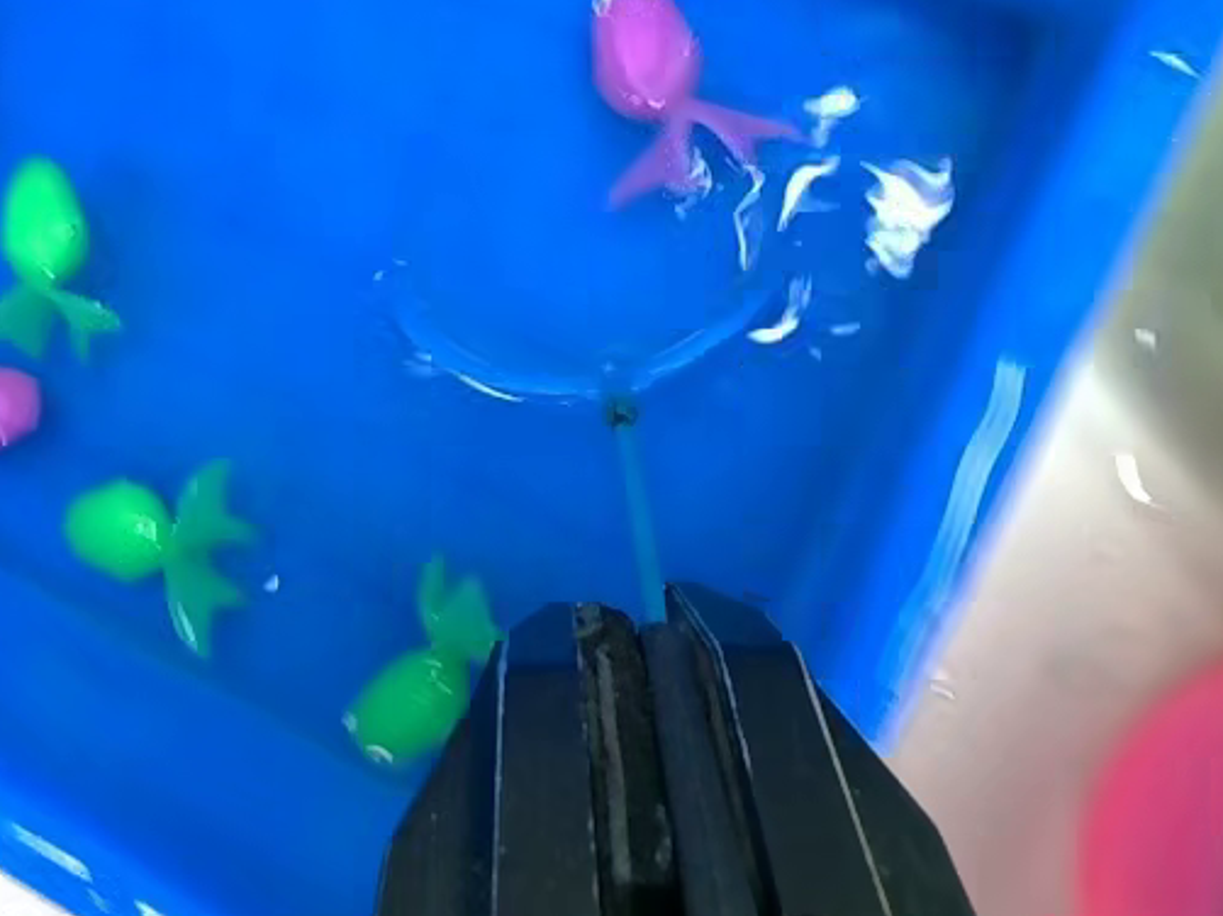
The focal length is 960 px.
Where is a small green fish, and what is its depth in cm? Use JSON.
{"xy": [410, 707], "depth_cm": 16.5}
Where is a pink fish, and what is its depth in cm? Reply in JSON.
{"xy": [644, 45], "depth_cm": 16.1}
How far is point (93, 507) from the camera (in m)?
0.177
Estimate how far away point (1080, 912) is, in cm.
17.5
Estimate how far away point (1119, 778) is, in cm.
17.6
